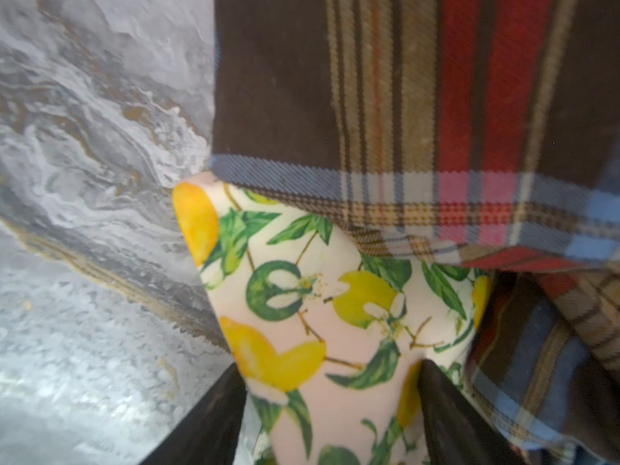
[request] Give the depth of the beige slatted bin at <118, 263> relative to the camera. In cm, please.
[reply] Can't see any beige slatted bin
[request] So how far is pixel <596, 343> from pixel <257, 166>? In cm, please.
[reply] About 12.2 cm
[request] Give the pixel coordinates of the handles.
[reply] No handles visible
[request] Give the pixel coordinates of the plaid shirt.
[reply] <459, 120>
[request] Where in the image can you see any cloth?
[reply] <339, 301>
